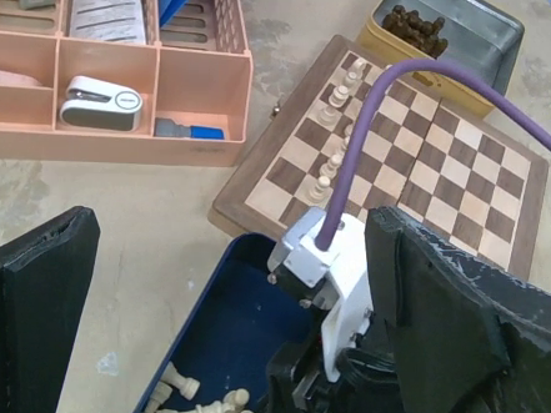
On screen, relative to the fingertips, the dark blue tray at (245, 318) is lower.
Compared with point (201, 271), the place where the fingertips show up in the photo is higher.
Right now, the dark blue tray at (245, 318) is 12.2 in from the gripper tips.
